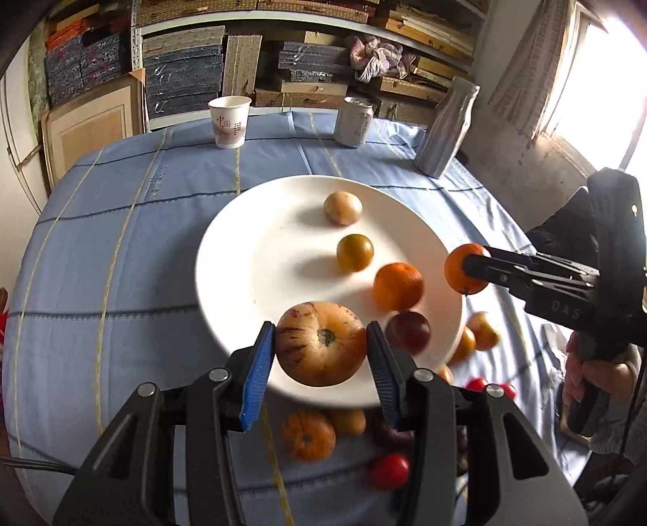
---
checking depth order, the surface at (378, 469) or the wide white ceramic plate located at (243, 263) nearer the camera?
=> The surface at (378, 469).
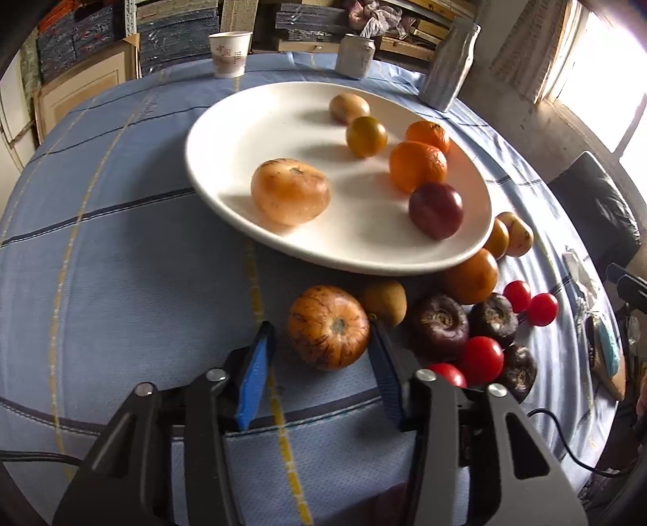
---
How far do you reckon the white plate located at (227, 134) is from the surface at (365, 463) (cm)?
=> 24.8 cm.
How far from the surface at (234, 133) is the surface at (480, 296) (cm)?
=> 22.4 cm.
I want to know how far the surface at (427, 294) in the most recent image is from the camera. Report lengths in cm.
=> 13.5 cm.
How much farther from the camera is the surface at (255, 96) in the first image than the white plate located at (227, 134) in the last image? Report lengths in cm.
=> 81.4 cm.
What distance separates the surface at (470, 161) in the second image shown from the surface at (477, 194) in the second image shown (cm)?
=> 5.0 cm.
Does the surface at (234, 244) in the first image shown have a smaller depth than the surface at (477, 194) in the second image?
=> No.
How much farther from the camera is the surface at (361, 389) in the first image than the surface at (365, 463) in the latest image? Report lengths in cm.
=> 6.6 cm.
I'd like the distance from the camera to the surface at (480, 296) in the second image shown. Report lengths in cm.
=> 13.2 cm.
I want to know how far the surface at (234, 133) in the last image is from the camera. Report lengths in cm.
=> 18.3 cm.
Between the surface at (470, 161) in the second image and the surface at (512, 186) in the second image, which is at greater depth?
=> The surface at (512, 186) in the second image.
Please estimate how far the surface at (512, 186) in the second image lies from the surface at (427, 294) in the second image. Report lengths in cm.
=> 27.0 cm.
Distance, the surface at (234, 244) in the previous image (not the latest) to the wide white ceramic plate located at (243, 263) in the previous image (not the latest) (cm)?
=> 2.2 cm.
